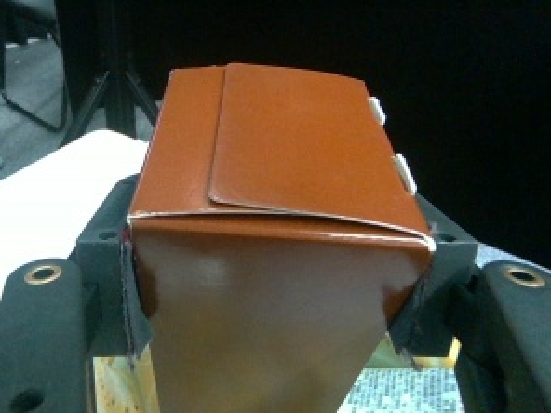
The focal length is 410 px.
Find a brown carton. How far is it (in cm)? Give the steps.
Pixel: (283, 242)
Edges: (133, 238), (430, 238)
Apparent size = 430 - 133 = 297 px
Physical size ≈ 5.4 cm
Depth = focal length * physical size / apparent size = 410 * 5.4 / 297 = 7.5 cm
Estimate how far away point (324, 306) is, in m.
0.083
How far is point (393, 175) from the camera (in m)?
0.085
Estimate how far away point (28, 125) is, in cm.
159.6
